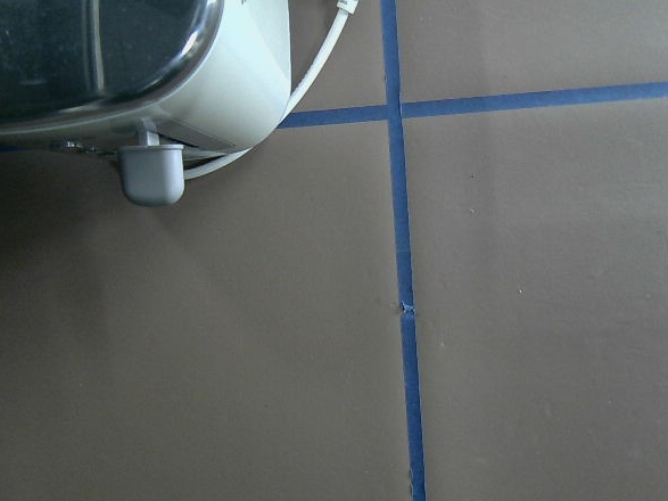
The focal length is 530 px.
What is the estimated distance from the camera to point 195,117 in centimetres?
22.5

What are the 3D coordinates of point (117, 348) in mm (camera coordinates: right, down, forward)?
(-155, 71, 381)

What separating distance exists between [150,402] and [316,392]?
0.12 metres

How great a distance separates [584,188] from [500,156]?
0.06 m

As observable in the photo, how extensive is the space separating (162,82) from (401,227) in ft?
0.69

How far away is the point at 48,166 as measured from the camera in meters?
0.37

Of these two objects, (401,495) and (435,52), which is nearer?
(435,52)

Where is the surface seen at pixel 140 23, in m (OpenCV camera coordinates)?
(-0.064, -0.075, 0.177)

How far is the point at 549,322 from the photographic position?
1.171 ft

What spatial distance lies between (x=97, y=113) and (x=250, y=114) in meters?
0.10

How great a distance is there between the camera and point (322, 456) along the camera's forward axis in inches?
14.80

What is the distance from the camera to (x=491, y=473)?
0.37 m

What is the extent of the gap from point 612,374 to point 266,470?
25.1 centimetres

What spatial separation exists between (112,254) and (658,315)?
37.8 cm

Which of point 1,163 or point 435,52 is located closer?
point 435,52

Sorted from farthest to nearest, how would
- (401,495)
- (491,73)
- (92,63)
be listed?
(401,495)
(491,73)
(92,63)

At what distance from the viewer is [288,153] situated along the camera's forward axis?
0.36 m

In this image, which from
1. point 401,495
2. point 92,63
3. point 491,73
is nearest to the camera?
point 92,63

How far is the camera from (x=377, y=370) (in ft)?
1.21

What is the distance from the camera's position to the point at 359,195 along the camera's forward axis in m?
0.36

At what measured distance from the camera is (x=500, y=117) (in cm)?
34.9

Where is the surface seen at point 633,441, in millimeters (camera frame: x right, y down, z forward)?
(206, 132, 359)

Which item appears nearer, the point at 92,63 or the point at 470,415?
the point at 92,63
